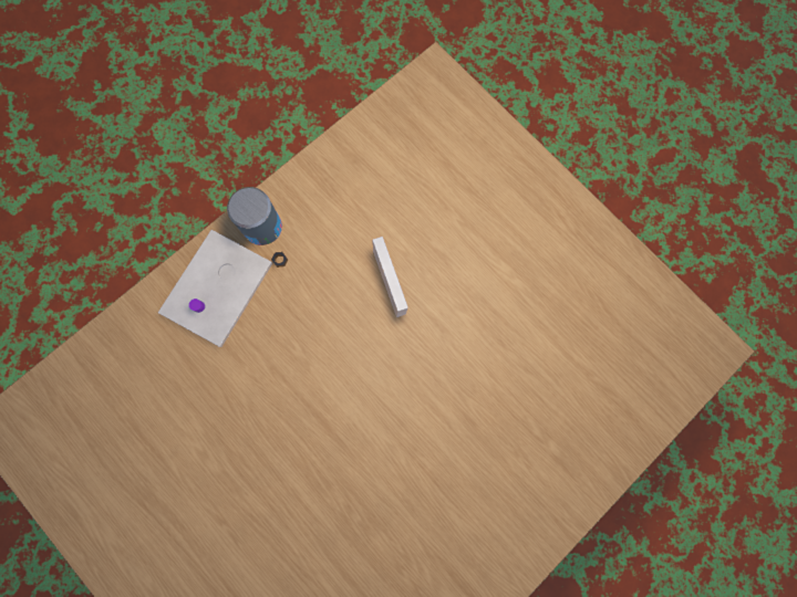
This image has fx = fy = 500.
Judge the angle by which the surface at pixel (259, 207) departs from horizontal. 0°
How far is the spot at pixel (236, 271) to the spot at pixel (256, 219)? 0.131 metres
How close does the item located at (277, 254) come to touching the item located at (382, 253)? 0.161 metres
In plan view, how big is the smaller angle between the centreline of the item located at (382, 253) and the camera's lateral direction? 71°
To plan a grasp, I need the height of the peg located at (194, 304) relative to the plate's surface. 0.022 metres
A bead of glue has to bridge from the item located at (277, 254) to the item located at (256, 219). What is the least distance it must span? 0.023 metres
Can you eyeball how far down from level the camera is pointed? 79°
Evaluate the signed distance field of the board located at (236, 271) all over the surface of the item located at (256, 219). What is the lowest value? 0.015 metres
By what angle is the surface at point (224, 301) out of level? 0°
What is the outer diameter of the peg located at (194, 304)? 0.022 metres
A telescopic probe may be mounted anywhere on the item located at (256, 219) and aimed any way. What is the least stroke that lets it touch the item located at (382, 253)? 0.178 metres
